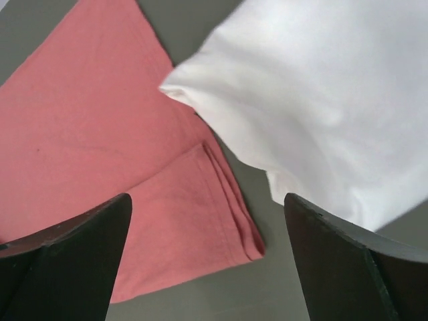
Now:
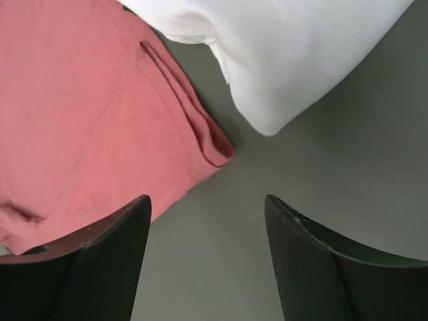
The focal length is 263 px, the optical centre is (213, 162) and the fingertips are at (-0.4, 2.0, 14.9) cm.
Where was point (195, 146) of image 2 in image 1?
[237, 241]
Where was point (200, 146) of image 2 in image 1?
[242, 243]
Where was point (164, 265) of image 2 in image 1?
out of view
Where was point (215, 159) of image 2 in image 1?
[253, 255]
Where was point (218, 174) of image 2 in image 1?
[249, 266]
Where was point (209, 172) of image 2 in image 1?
[242, 263]
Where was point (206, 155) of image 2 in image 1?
[247, 251]
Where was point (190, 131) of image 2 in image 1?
[234, 227]
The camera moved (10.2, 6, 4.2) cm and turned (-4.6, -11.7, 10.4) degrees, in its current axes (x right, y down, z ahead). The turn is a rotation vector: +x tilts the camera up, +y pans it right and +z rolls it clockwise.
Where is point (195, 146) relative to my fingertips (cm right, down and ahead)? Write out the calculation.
Match in image 1: (237, 241)
Lens distortion: small
With the camera's turn undone = (237, 241) rotated by (4.6, 11.7, -10.4) degrees = (304, 211)
Parallax in x = 304 - 195 = 109 px
Pixels from centre = 304 - 213 = 91 px
Depth = (focal length * move right - pixels from centre * move ahead) / parallax = (263 * 10.2 - 91 * 4.2) / 109 = (2682.6 - 382.2) / 109 = 2300.4 / 109 = 21.1 cm
Right of the camera = (x - centre x) * depth / focal length = (195 - 213) * 21.1 / 263 = -1.4 cm
Down from the camera = (y - centre y) * depth / focal length = (146 - 162) * 21.1 / 263 = -1.3 cm
Offset = (right, down, depth) - fingertips = (-1.4, -1.3, 21.1) - (-0.4, 2.0, 14.9) = (-1.0, -3.3, 6.2) cm
Is that point where the fingertips would close? no
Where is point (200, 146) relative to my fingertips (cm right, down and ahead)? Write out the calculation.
Match in image 1: (242, 243)
Lens distortion: small
With the camera's turn undone = (242, 243) rotated by (4.6, 11.7, -10.4) degrees = (310, 212)
Parallax in x = 310 - 200 = 110 px
Pixels from centre = 310 - 213 = 97 px
Depth = (focal length * move right - pixels from centre * move ahead) / parallax = (263 * 10.2 - 97 * 4.2) / 110 = (2682.6 - 407.4) / 110 = 2275.2 / 110 = 20.7 cm
Right of the camera = (x - centre x) * depth / focal length = (200 - 213) * 20.7 / 263 = -1.0 cm
Down from the camera = (y - centre y) * depth / focal length = (146 - 162) * 20.7 / 263 = -1.3 cm
Offset = (right, down, depth) - fingertips = (-1.0, -1.3, 20.7) - (-0.4, 2.0, 14.9) = (-0.6, -3.3, 5.8) cm
Is that point where the fingertips would close? no
